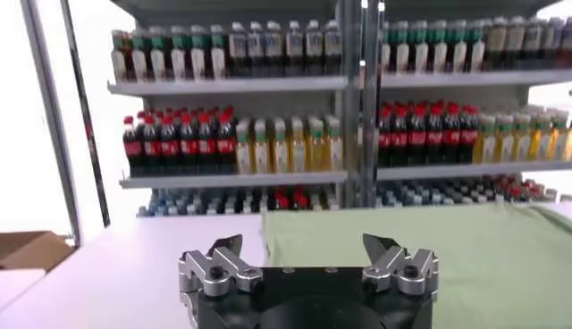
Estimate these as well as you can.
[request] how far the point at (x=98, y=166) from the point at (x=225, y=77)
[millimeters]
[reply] 554
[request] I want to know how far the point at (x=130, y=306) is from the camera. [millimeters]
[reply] 376
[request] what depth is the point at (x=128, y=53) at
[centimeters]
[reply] 106.6
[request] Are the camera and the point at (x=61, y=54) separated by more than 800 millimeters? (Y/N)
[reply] Y
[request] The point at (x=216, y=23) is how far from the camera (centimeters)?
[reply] 132.1
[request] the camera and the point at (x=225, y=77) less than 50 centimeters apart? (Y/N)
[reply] N
